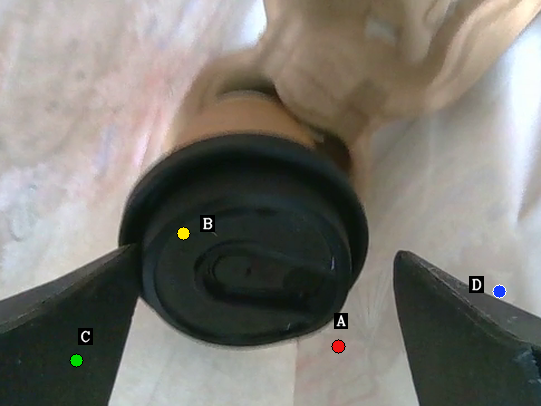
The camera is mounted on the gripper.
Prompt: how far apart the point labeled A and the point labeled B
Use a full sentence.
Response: Measured in 3D, the distance from the point labeled A to the point labeled B is 18.9 cm.

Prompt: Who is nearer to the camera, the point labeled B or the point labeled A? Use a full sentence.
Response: For the point labeled B versus the point labeled A, closer to the camera is the point labeled B.

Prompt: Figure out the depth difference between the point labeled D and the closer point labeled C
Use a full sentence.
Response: The depth of the point labeled D exceeds that of the point labeled C by 12.3 cm.

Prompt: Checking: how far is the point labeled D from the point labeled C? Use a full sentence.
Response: Measured in 3D, the distance from the point labeled D to the point labeled C is 20.9 cm.

